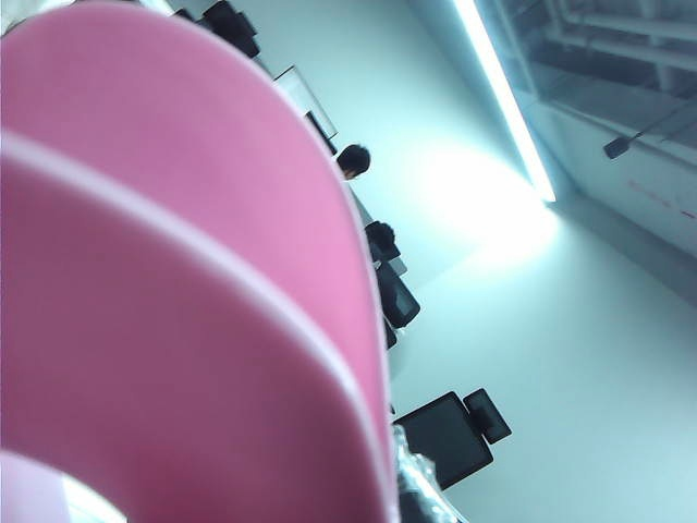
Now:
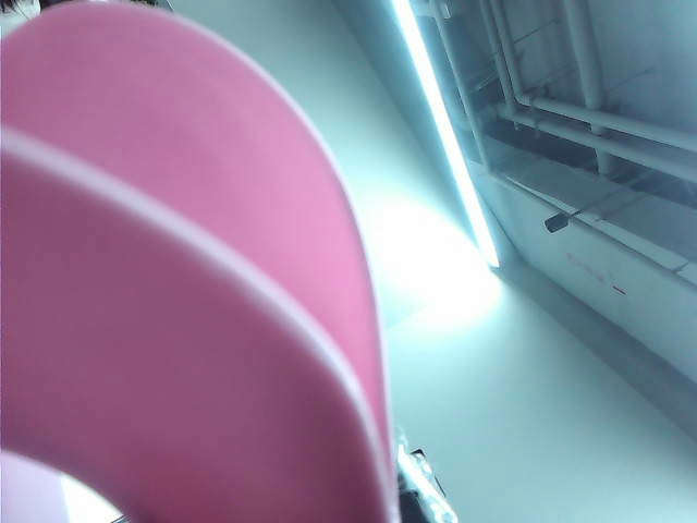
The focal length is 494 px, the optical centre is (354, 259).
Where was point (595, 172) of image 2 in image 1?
[656, 89]
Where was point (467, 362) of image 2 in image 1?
[526, 302]
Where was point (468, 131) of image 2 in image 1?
[514, 59]
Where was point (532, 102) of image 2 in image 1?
[582, 19]
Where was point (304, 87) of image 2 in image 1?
[336, 33]
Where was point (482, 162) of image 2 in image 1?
[532, 91]
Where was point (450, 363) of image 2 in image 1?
[508, 304]
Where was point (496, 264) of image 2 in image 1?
[551, 199]
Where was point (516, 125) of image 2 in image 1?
[566, 47]
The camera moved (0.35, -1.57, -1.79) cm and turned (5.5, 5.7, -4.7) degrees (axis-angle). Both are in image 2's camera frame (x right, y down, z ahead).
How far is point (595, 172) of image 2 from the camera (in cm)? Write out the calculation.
In image 1: (656, 89)
Lens distortion: small
Corrected for the turn = (656, 89) rotated by (-5.5, -5.7, 4.7) degrees = (596, 169)
Shift in y = 169 − 172 = -3 px, too small to triangulate
Depth by eye ≈ 354.7 cm
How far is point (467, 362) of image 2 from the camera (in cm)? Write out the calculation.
In image 1: (526, 302)
Lens distortion: small
Corrected for the turn = (526, 302) rotated by (-5.5, -5.7, 4.7) degrees = (469, 360)
Shift in x = 469 − 467 = 2 px, too small to triangulate
Depth by eye ≈ 405.9 cm
